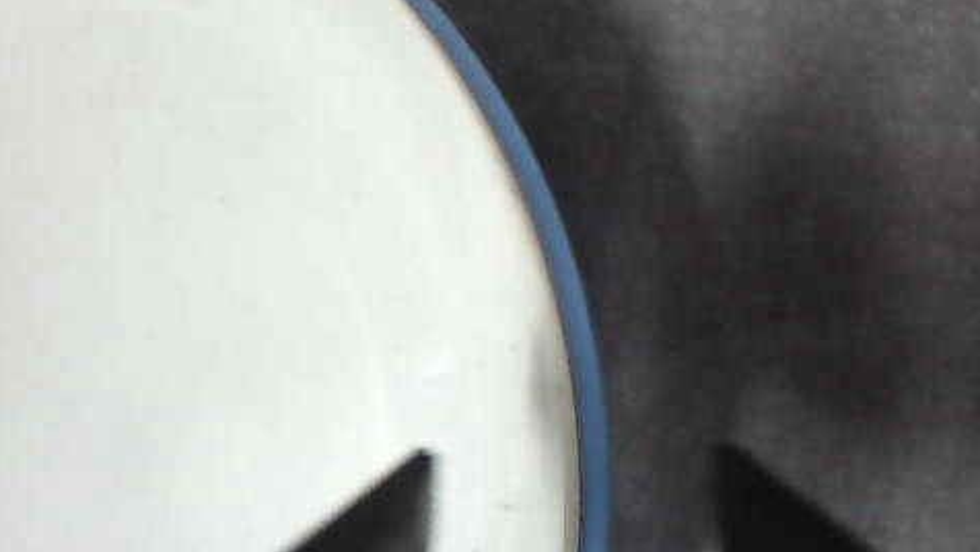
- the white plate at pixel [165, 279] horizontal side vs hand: Left.
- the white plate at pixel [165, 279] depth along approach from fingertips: 2.0 inches.
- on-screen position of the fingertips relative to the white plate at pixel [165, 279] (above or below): Below.
